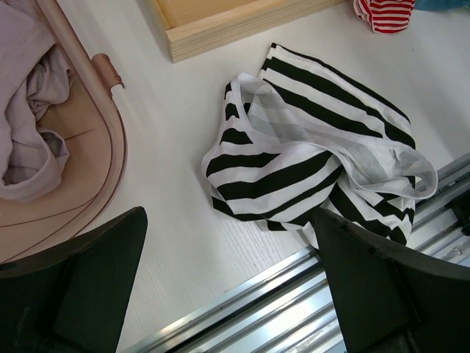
Input: What lateral correction lines the TCP up with the black-and-white striped garment at (x=309, y=140)? Spell it out.
Output: Right three inches
Input: If the hand keeps moving straight where it points, how far until the fingertips are level with the black-and-white striped garment at (x=309, y=140)? Spell it out.
Output: Seven inches
Input: If we only count the gripper's forward direction, how far is the lilac garment at (x=34, y=82) from the fingertips? Spell it out.
Output: Eight inches
